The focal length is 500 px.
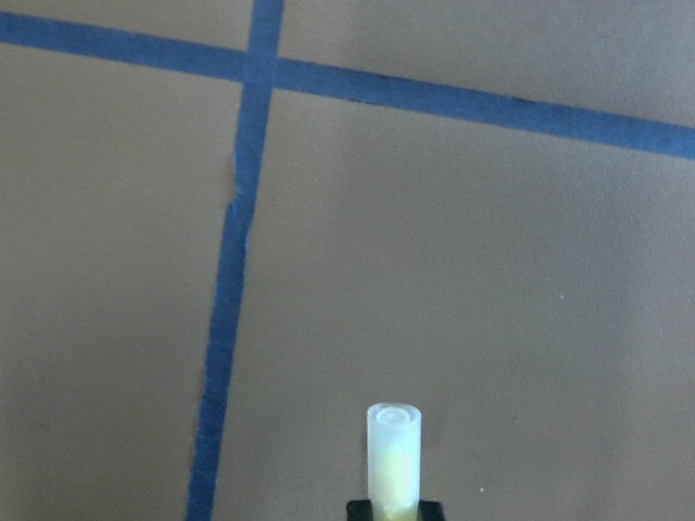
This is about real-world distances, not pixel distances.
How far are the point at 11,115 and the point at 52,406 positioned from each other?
106 millimetres

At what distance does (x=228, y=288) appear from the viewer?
0.179 meters

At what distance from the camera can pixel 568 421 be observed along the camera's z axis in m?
0.182

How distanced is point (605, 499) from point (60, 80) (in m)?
0.246

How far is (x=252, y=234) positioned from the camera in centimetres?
17.7

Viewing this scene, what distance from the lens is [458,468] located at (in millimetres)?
185

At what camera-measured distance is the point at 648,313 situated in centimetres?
17.7

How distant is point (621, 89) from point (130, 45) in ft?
0.544

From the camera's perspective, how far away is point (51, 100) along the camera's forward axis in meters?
0.173

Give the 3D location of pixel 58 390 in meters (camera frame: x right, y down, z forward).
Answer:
(-0.108, 0.049, 0.186)

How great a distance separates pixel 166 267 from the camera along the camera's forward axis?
7.05 inches

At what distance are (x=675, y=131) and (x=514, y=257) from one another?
0.068 m

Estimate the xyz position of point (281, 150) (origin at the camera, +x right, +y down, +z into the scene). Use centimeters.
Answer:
(-2.3, -3.7, 17.3)

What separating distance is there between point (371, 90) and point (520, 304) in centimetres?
9.1

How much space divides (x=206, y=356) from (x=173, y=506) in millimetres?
61

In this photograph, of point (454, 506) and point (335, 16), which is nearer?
point (335, 16)

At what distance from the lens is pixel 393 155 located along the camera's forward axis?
6.79 inches

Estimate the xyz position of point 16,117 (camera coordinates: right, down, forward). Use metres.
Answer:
(-0.115, -0.049, 0.174)

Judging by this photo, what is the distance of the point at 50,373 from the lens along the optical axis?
185 millimetres
